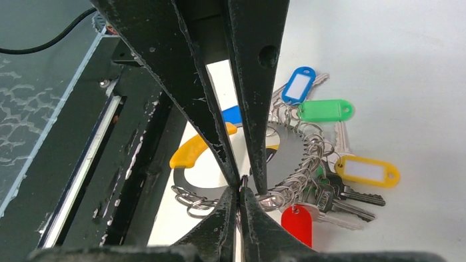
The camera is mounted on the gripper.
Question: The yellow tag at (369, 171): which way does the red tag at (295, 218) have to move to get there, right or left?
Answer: right

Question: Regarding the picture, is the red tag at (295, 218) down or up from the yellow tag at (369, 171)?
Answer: down

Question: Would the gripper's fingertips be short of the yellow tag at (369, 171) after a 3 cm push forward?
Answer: Yes

